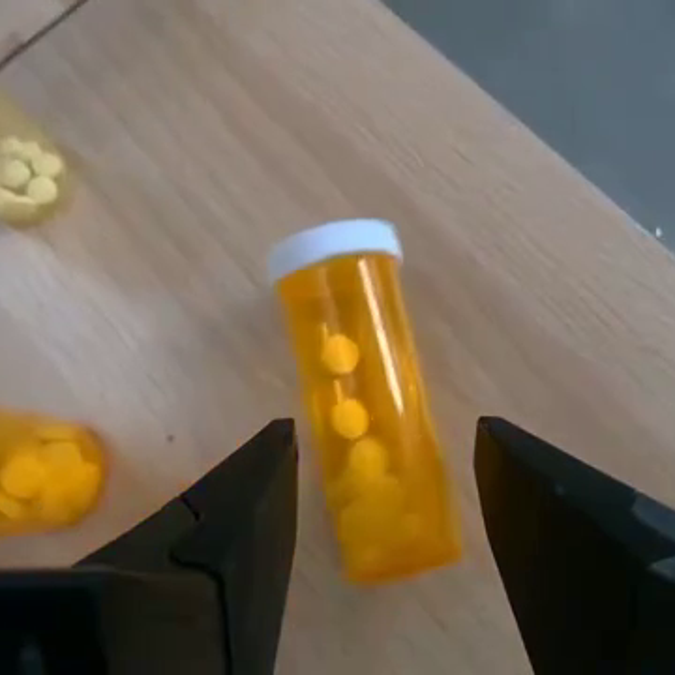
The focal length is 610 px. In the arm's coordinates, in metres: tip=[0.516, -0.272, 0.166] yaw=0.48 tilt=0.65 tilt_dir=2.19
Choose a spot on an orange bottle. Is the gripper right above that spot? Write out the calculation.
Orange bottle: at (360, 398)
Where the gripper would land: (397, 440)
Gap right in the image ≈ -0.007 m
Gap up in the image ≈ 0.007 m
Image right, in the arm's axes = (cos(yaw), sin(yaw)) = (cos(0.48), sin(0.48)) = (0.887, 0.462)
Image up, in the arm's axes = (-sin(yaw), cos(yaw)) = (-0.462, 0.887)
Move = gap right × image right + gap up × image up = -0.007 × (0.887, 0.462) + 0.007 × (-0.462, 0.887) = (-0.009, 0.003) m
Goal = tip + move = (0.516, -0.272) + (-0.009, 0.003) = (0.507, -0.269) m
Distance to move = √((-0.009)² + 0.003²) = 0.009 m
Lined up (within 0.02 m)? 0.009 < 0.02, so yes
